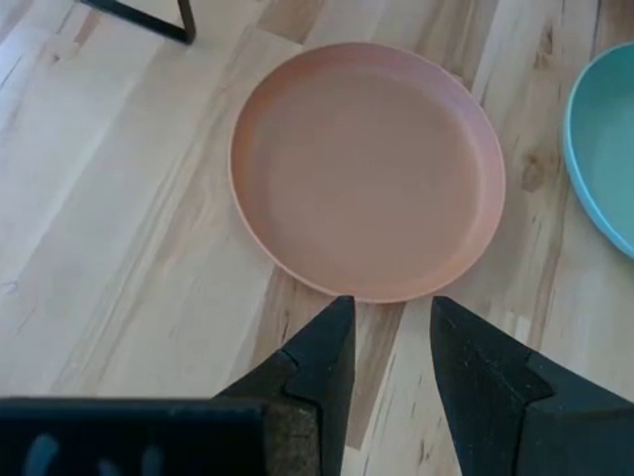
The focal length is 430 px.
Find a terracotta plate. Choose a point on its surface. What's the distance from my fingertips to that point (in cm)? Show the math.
Where the fingertips would meet: at (399, 317), depth ~ 11.0 cm
Terracotta plate: at (366, 160), depth ~ 30.7 cm
Ahead = object depth - fingertip depth = 30.7 - 11.0 = 19.7 cm
Right of the fingertips ~ -0.5 cm
Down from the fingertips ~ -7.7 cm
Distance = sqrt(ahead**2 + right**2 + down**2) = sqrt(19.7**2 + (-0.5)**2 + (-7.7)**2) = 21.2 cm
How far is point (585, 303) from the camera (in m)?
0.308
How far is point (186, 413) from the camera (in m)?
0.035
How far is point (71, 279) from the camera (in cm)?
25.2
